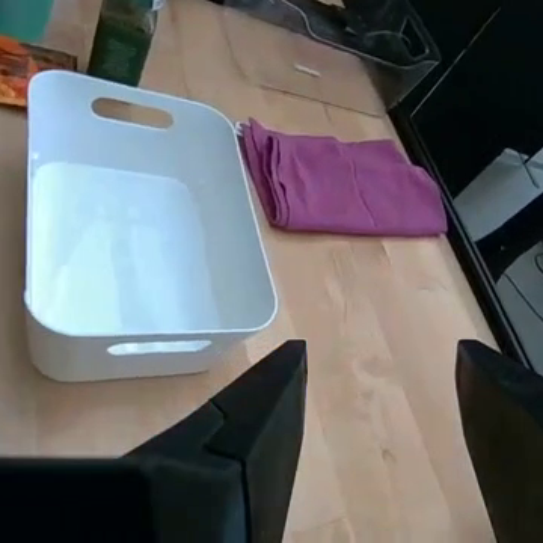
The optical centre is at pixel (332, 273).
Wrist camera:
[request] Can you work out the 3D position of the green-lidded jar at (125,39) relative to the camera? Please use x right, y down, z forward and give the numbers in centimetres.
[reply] (-17.0, -19.2, 39.7)
